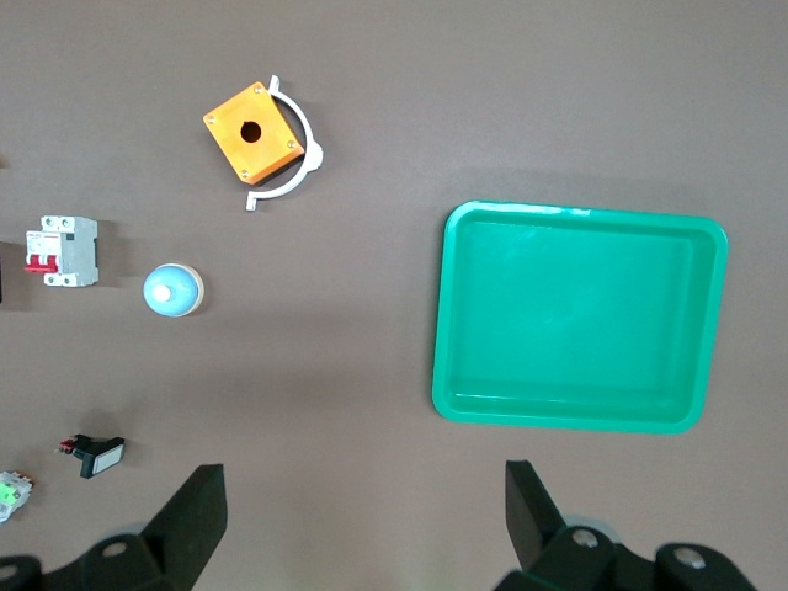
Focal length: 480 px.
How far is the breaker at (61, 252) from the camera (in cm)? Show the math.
True size ≈ 7.7 cm
Edge pixels: (61, 216), (61, 286)
Apparent size = 286 − 216 = 70 px
Depth = focal length × true size ÷ apparent size = 480 × 7.7 ÷ 70 = 52.8 cm
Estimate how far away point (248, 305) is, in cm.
57.9
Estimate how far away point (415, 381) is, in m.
0.593
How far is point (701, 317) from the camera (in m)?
0.562
